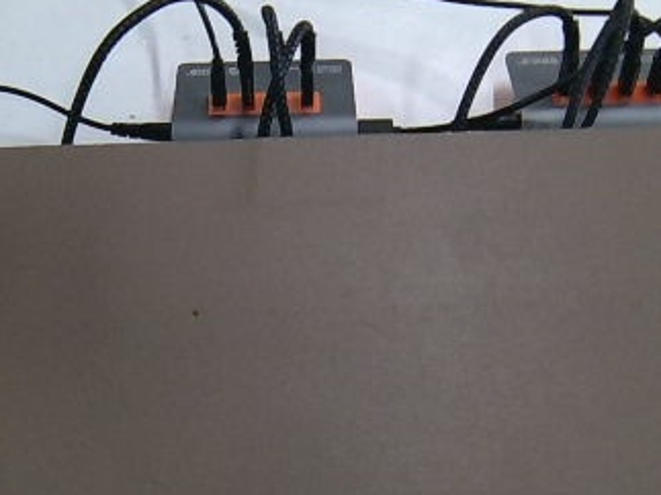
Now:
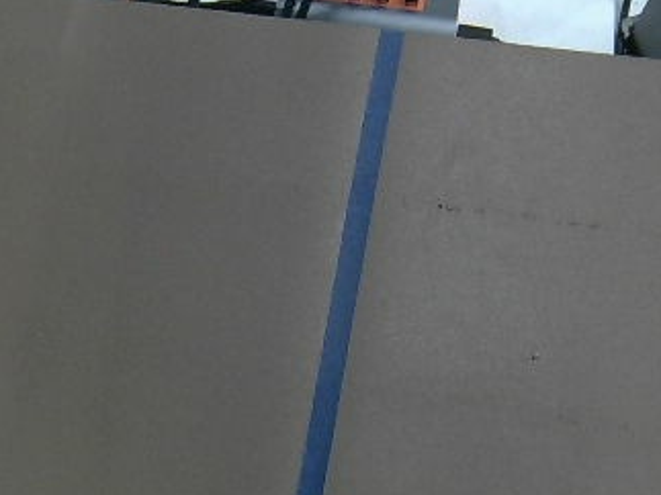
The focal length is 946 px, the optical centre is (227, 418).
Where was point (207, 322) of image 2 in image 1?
[650, 463]
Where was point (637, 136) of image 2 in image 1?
out of view
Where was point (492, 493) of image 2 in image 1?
out of view
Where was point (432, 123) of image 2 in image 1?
out of view
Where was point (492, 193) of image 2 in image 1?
out of view
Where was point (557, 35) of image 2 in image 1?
out of view
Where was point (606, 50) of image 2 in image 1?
out of view
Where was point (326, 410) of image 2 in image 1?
out of view
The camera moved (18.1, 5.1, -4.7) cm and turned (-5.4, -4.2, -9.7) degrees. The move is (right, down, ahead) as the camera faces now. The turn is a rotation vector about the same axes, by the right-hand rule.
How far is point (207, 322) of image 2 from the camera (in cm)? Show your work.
Match in image 1: (650, 463)
Lens distortion: small
Corrected for the turn = (650, 463) rotated by (5.4, 4.2, 9.7) degrees = (727, 453)
Shift in x = 727 - 207 = 520 px
Pixels from centre = 727 - 227 = 500 px
Depth = (focal length * move right - pixels from centre * move ahead) / shift = (946 * 18.1 - 500 * (-4.7)) / 520 = (17122.6 - (-2350)) / 520 = 19472.6 / 520 = 37.4 cm
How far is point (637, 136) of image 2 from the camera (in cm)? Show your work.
Match in image 1: out of view, so can't triangulate
Depth by eye ~ 38.1 cm
